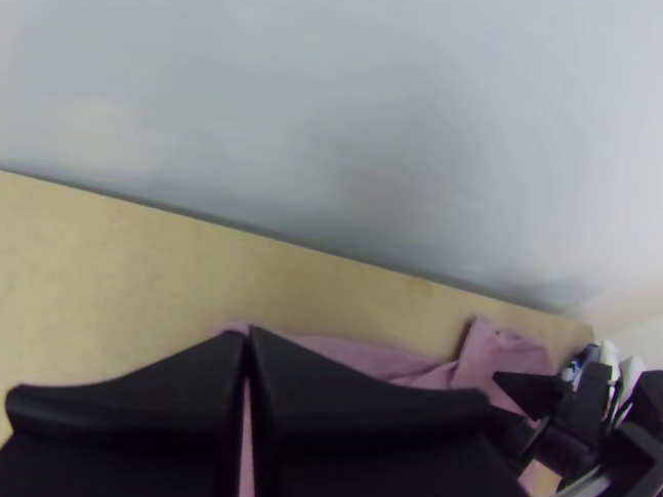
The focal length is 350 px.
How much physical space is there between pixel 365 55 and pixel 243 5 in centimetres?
8.1

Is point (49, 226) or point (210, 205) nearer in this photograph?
point (49, 226)

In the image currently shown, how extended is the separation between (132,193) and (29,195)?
0.351 feet

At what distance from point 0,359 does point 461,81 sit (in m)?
0.413

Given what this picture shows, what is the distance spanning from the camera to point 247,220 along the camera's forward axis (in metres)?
0.358

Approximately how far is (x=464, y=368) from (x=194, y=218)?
366 mm

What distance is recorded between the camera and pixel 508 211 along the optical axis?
0.365 metres

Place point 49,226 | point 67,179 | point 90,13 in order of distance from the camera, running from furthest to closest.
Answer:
point 67,179
point 49,226
point 90,13

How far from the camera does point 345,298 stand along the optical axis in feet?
1.181

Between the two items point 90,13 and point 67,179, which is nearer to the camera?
point 90,13

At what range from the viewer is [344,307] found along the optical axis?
1.168ft

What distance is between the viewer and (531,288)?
579 mm

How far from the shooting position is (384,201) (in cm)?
34.3

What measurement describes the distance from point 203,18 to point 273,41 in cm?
4.4

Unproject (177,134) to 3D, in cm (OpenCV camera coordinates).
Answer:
(-11.7, -9.0, 24.7)

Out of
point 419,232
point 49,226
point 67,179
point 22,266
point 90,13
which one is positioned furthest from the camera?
point 419,232

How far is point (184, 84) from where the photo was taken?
206 millimetres

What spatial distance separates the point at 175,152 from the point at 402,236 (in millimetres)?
258

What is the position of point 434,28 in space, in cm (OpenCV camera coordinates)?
(7.1, -13.0, 17.9)

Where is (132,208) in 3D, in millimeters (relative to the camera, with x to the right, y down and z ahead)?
(-181, -37, 286)

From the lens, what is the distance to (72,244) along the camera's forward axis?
0.809 feet

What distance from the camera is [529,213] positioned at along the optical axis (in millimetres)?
370

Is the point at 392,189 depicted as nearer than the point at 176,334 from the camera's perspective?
No
